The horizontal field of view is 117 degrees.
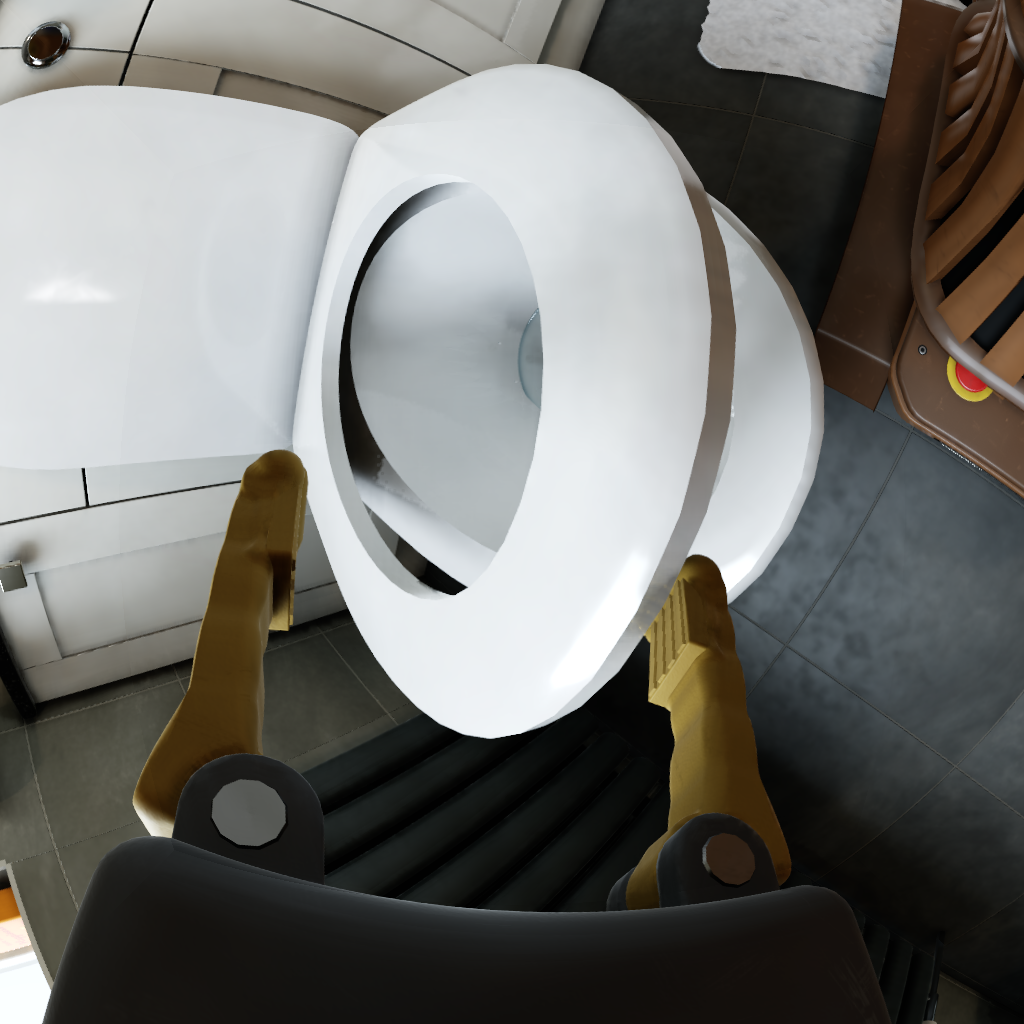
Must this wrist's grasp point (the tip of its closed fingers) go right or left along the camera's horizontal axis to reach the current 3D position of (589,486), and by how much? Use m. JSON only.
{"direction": "right", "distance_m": 0.027}

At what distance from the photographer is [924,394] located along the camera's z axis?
30.5 centimetres

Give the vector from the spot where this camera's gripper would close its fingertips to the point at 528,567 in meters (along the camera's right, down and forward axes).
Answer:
(0.011, 0.008, 0.026)

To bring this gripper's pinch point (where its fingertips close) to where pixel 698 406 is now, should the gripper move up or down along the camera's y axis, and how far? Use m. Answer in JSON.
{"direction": "up", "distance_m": 0.034}

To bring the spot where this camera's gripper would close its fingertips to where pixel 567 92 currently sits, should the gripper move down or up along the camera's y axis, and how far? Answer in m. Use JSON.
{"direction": "up", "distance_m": 0.161}

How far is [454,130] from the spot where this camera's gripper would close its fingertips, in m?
0.220

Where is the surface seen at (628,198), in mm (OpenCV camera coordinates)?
(33, -88, 119)

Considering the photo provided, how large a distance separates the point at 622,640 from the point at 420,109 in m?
0.328

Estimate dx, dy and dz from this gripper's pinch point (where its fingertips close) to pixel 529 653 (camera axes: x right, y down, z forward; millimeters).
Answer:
(12, 37, 26)

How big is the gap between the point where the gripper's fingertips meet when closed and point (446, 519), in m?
0.268

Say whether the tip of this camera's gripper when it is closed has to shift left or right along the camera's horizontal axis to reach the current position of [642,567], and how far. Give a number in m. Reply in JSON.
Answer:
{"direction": "right", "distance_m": 0.039}

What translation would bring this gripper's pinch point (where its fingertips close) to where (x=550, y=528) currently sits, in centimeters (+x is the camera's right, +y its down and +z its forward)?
(1.7, -0.5, 1.6)

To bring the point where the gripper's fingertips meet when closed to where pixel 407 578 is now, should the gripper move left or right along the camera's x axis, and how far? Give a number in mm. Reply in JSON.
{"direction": "left", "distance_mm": 52}

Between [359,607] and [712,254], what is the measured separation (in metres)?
0.285

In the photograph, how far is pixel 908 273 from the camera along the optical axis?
0.332m

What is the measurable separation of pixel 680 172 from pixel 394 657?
25.7 cm

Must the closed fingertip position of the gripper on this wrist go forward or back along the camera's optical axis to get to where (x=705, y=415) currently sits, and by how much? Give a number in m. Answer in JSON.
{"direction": "back", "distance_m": 0.025}

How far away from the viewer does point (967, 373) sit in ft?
0.881

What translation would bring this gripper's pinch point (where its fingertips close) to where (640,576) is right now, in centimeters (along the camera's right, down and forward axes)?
(3.9, 0.7, -1.0)

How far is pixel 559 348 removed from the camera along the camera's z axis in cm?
14.6
